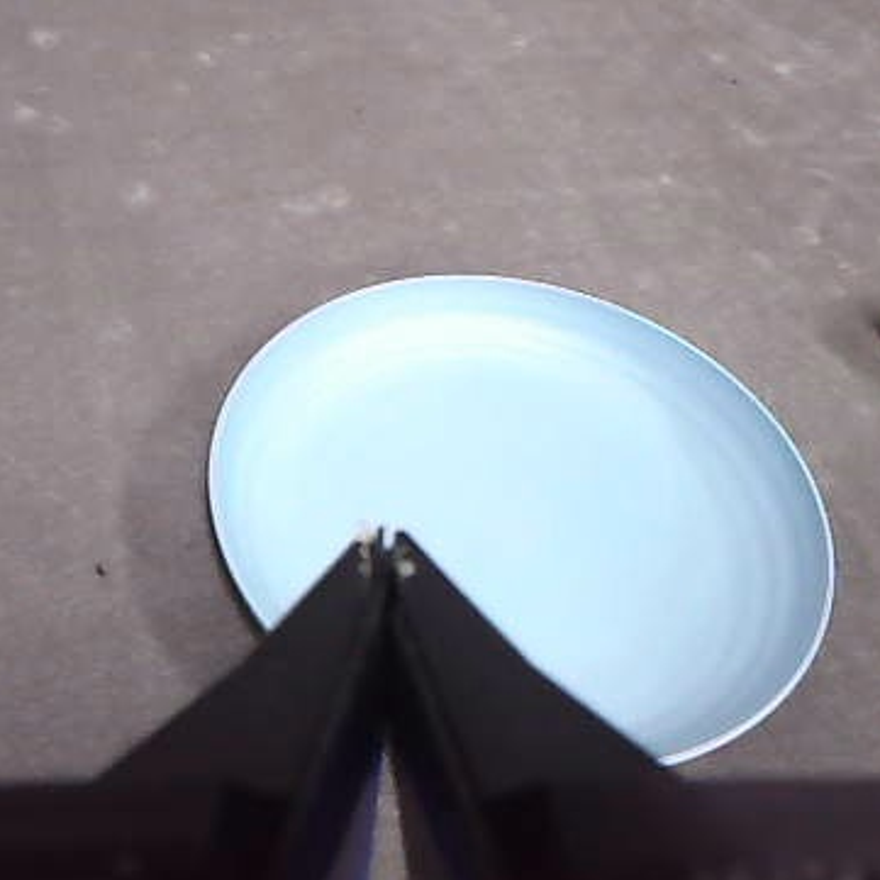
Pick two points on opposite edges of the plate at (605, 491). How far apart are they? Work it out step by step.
True size ≈ 20.2 cm
Edge pixels: (230, 392), (829, 598)
Size in pixels = √((829 − 230)² + (598 − 392)²) = 633 px
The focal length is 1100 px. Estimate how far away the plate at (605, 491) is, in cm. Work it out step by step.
Distance from the camera = focal length × true size / size in pixels = 1100 × 20.2 / 633 = 35.1 cm
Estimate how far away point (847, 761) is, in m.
0.330
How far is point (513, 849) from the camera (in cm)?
6.3
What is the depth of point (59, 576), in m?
0.341
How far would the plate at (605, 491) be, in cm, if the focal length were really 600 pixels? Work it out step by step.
Distance from the camera = focal length × true size / size in pixels = 600 × 20.2 / 633 = 19.1 cm
